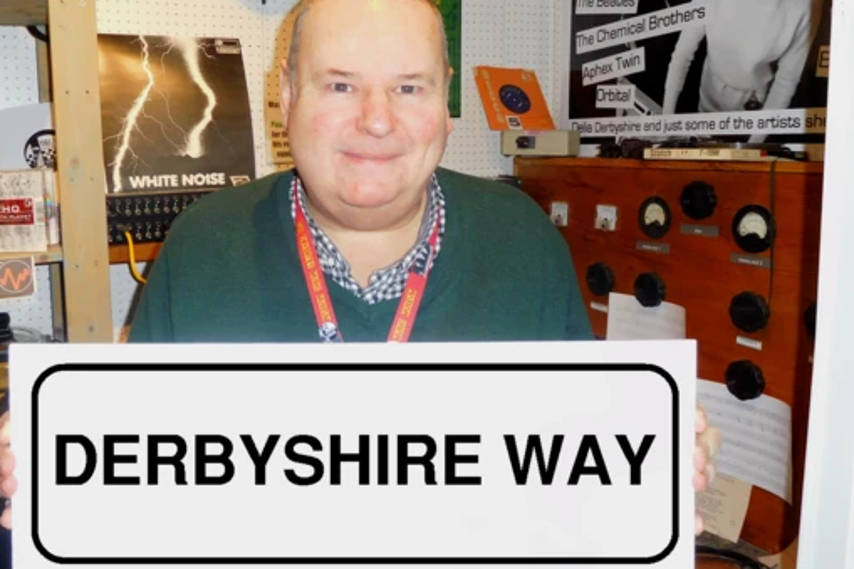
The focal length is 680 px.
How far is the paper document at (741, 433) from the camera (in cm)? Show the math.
Edge pixels: (698, 380), (789, 502)
Actual size ≈ 36.7 cm
Size in pixels = √((789 - 698)² + (502 - 380)²) = 152 px
Distance = focal length · actual size / size in pixels = 680 · 36.7 / 152 = 164.2 cm
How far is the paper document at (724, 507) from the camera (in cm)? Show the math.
Edge pixels: (731, 476), (712, 534)
Actual size ≈ 15.2 cm
Size in pixels = √((731 - 712)² + (534 - 476)²) = 61 px
Distance = focal length · actual size / size in pixels = 680 · 15.2 / 61 = 169.4 cm
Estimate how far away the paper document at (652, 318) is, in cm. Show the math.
Edge pixels: (606, 317), (685, 317)
Actual size ≈ 22.0 cm
Size in pixels = 685 - 606 = 79 px
Distance = focal length · actual size / size in pixels = 680 · 22.0 / 79 = 189.4 cm
